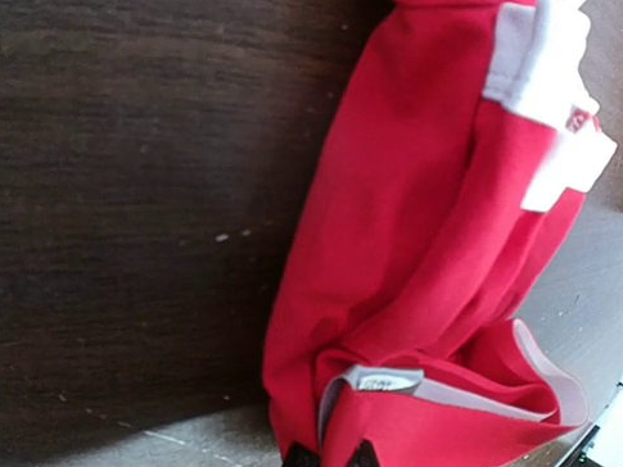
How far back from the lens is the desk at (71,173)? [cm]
The distance from the camera to the desk at (71,173) is 6.5 centimetres.
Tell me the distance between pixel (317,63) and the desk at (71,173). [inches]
From pixel (317,63) to the desk at (71,173) it is 2.1 inches.
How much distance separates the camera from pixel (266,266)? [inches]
Pixel (266,266) lies at roughly 3.7 inches from the camera.
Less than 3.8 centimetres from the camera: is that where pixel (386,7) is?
no
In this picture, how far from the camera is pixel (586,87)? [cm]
Pixel (586,87) is at a depth of 16.1 centimetres.
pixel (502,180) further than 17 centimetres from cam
no
